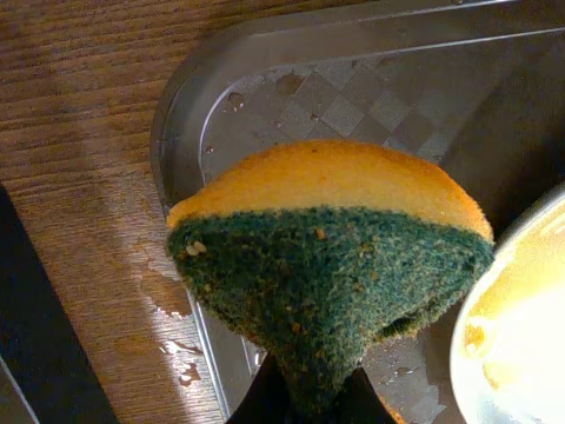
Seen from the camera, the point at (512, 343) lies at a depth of 0.17m.
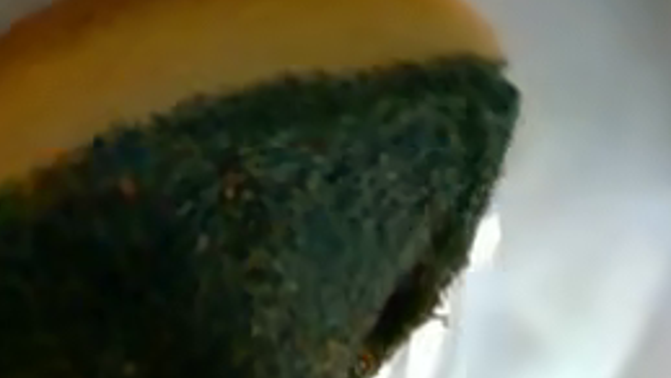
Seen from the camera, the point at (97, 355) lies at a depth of 0.07m.
